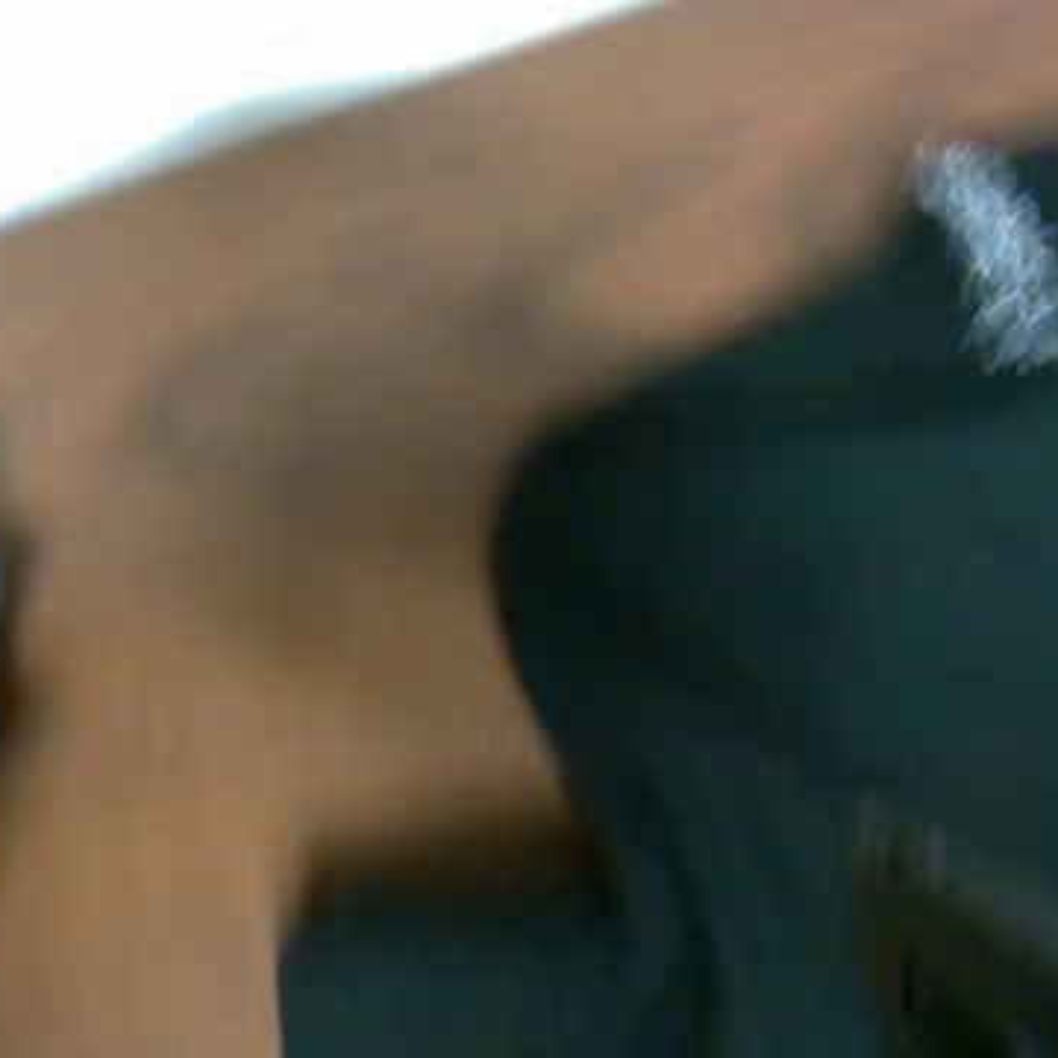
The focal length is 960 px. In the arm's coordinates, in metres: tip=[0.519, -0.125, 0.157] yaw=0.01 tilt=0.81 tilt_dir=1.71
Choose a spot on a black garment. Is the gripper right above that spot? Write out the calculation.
Black garment: at (915, 589)
Where the gripper would land: (472, 873)
Gap right in the image ≈ 0.121 m
Gap up in the image ≈ 0.072 m
Image right, in the arm's axes = (cos(yaw), sin(yaw)) = (cos(0.01), sin(0.01)) = (1.000, 0.010)
Image up, in the arm's axes = (-sin(yaw), cos(yaw)) = (-0.010, 1.000)
Move = gap right × image right + gap up × image up = 0.121 × (1.000, 0.010) + 0.072 × (-0.010, 1.000) = (0.120, 0.073) m
Target = tip + move = (0.519, -0.125) + (0.120, 0.073) = (0.639, -0.052) m
Distance to move = √(0.120² + 0.073²) = 0.140 m
Lined up (within 0.02 m)? 0.140 ≥ 0.02, so no
